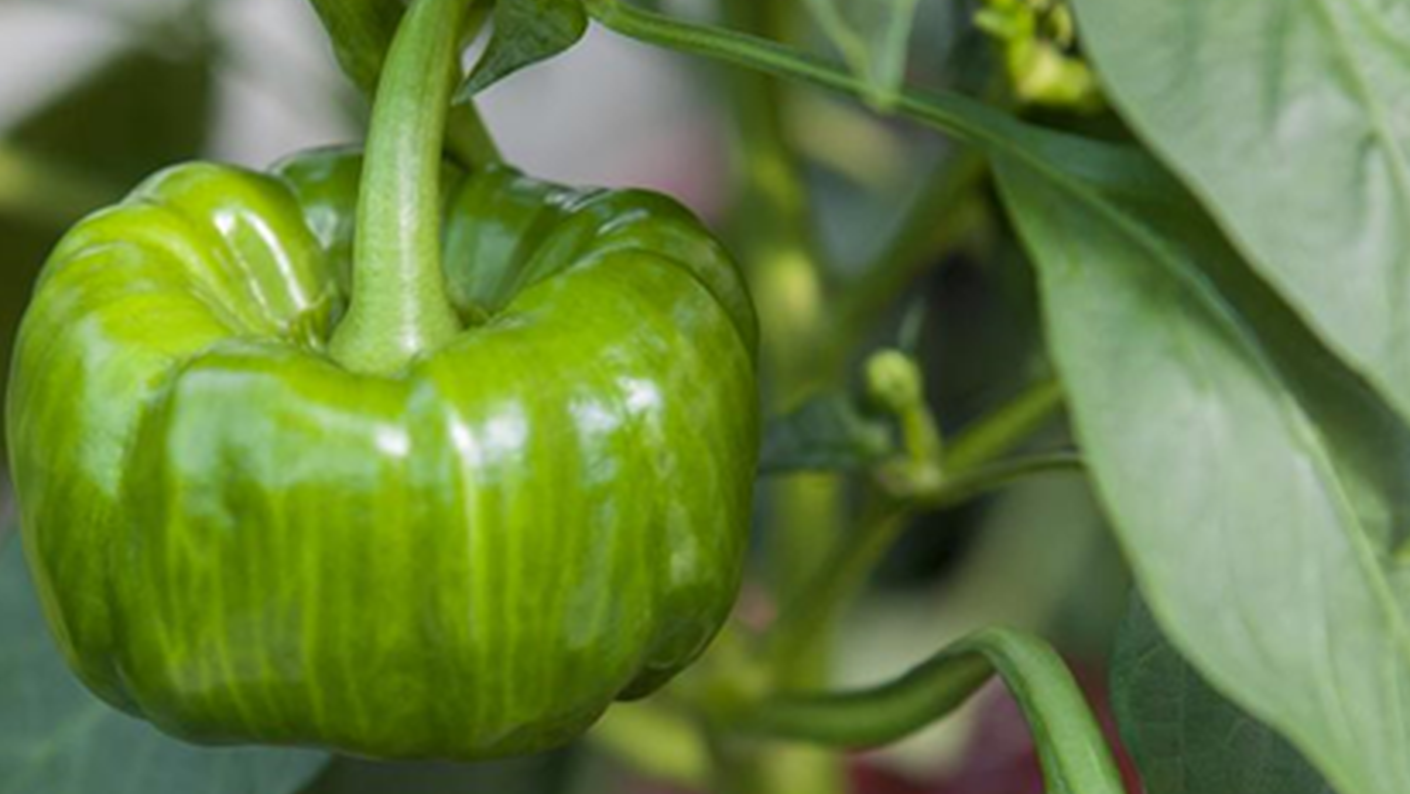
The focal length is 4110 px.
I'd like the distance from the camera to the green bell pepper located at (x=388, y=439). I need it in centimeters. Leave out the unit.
38.5

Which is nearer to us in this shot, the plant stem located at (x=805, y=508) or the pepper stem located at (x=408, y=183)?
pepper stem

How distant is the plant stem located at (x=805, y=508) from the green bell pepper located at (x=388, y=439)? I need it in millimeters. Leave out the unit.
185

